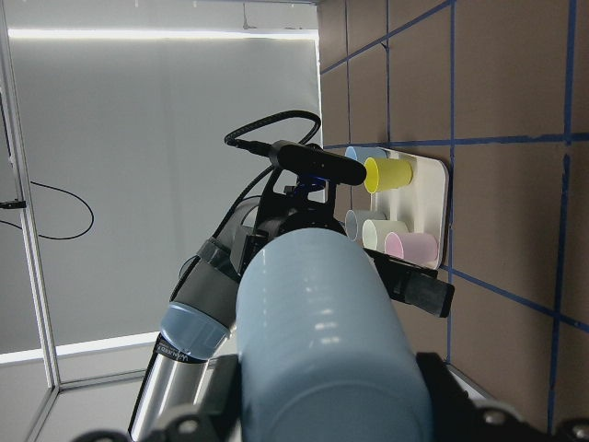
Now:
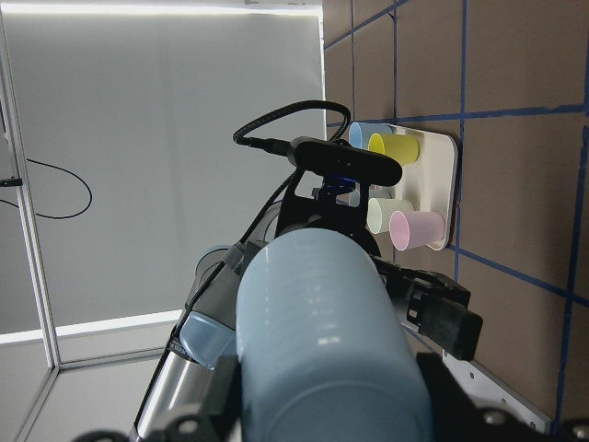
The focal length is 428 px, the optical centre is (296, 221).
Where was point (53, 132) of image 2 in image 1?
[56, 153]
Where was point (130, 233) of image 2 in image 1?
[130, 252]
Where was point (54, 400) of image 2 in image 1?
[54, 420]
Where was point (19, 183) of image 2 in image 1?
[23, 205]
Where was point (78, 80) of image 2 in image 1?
[81, 103]
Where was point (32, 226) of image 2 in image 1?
[35, 246]
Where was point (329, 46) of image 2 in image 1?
[325, 72]
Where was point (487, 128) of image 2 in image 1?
[475, 154]
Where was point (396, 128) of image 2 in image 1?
[390, 152]
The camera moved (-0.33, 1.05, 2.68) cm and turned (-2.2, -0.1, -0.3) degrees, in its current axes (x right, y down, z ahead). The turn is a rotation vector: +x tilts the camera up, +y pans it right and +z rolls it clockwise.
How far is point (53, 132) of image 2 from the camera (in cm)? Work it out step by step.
Same point in image 1: (56, 153)
Lens distortion: small
Without the rotation = (56, 153) rotated by (2.2, 0.1, 0.3) degrees = (56, 135)
Shift in x = 56 - 53 = 3 px, too small to triangulate
Estimated depth: about 193.8 cm
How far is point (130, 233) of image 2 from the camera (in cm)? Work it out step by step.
Same point in image 1: (130, 252)
Lens distortion: small
Without the rotation = (130, 252) rotated by (2.2, 0.1, 0.3) degrees = (131, 235)
Shift in y = 235 - 233 = 2 px, too small to triangulate
Estimated depth: about 209.4 cm
